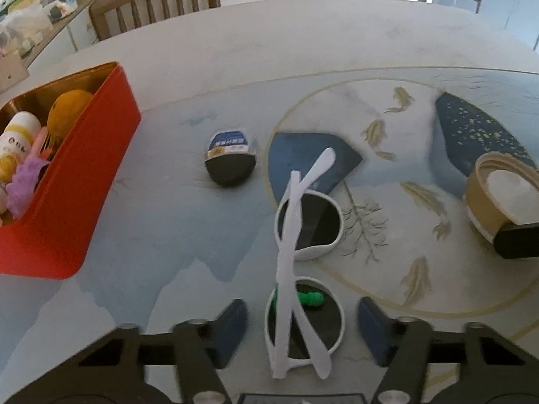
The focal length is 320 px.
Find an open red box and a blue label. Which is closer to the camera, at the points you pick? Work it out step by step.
Open red box: at (73, 186), depth ≈ 17.0 cm
Blue label: at (229, 139), depth ≈ 21.6 cm
Compare the depths: 17.0 < 21.6
Closer: open red box
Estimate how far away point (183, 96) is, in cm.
28.0
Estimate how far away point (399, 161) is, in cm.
22.7
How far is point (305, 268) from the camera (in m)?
0.18
